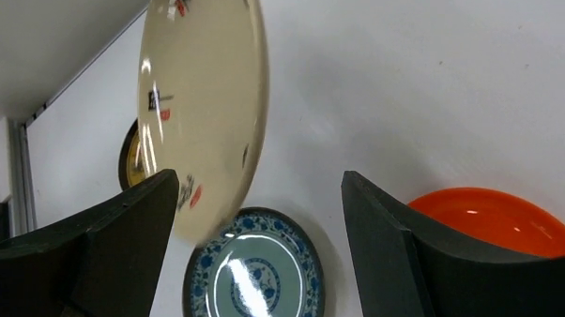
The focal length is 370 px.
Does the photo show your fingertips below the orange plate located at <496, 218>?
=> no
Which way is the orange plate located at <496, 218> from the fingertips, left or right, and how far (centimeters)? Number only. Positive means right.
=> +17.0
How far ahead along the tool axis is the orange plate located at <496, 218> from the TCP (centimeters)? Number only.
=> 4.4
